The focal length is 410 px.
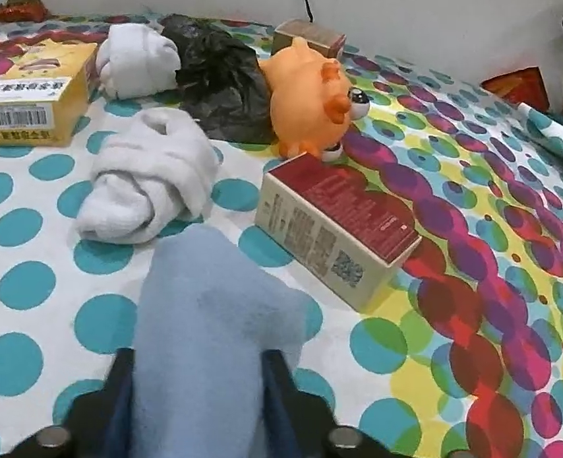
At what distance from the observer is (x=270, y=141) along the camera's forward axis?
8.99 inches

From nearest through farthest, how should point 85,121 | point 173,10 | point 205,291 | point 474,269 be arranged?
point 205,291 < point 474,269 < point 85,121 < point 173,10

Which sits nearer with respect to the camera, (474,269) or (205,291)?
(205,291)

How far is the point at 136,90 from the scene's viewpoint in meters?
0.226

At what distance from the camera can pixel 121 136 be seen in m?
0.158

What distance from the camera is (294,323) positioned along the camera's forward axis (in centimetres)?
12.5

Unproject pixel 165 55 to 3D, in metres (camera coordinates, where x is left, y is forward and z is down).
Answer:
(0.064, 0.217, -0.104)

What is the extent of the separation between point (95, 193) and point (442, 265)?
6.31 inches

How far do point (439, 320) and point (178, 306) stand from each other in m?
0.114

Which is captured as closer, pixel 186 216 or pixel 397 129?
pixel 186 216

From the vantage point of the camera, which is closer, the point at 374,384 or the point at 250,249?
the point at 374,384

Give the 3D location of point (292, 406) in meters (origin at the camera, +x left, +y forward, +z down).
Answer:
(-0.004, 0.089, 0.042)

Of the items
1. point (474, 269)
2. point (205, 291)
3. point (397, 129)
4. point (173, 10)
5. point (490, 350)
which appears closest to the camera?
point (205, 291)

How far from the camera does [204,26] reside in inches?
10.23

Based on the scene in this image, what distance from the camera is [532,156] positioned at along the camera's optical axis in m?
0.309

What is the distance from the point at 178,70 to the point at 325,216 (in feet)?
0.441

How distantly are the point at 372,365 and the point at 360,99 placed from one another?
0.129 m

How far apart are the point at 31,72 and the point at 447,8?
0.382 m

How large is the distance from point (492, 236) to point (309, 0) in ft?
0.941

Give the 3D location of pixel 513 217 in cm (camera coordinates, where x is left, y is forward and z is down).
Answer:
(-15.3, 23.3, -0.9)

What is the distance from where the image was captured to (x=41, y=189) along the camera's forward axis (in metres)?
0.170

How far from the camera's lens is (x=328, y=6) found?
0.363 metres

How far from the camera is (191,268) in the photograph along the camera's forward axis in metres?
0.113
